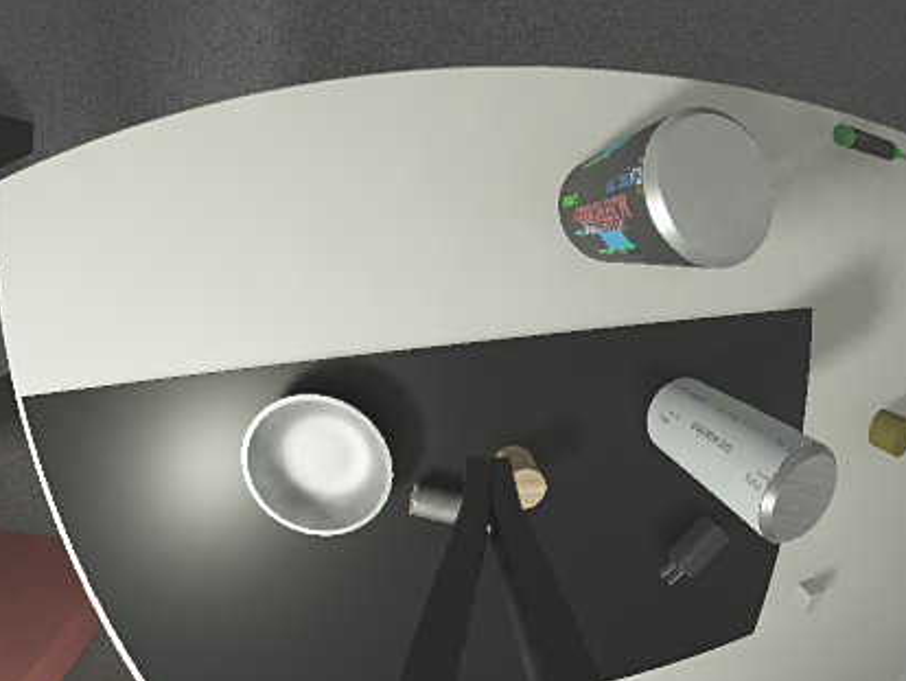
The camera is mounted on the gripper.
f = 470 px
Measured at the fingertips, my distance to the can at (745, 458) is five inches.
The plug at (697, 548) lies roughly nine inches from the fingertips.
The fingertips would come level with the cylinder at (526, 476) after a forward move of three inches.
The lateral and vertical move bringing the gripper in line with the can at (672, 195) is three inches to the right and four inches up.
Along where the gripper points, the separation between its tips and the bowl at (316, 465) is four inches.
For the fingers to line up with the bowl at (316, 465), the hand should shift four inches to the left.
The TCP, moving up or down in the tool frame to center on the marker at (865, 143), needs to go six inches up.
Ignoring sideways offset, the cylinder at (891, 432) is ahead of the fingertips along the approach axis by five inches.
